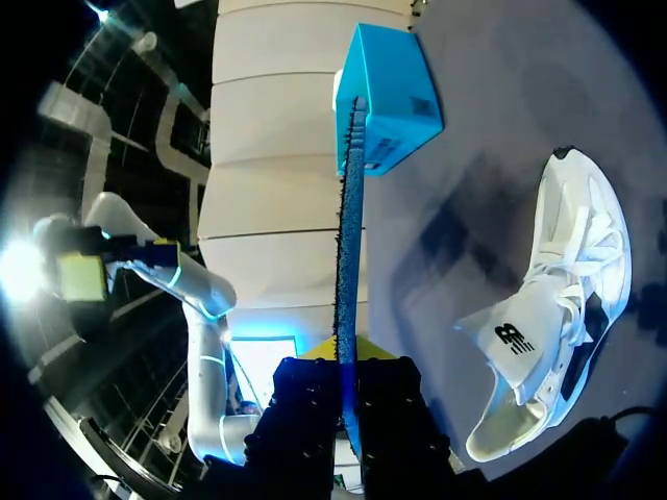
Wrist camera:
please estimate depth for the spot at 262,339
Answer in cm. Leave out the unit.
179.9
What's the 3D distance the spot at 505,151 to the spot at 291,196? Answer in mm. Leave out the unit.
1595
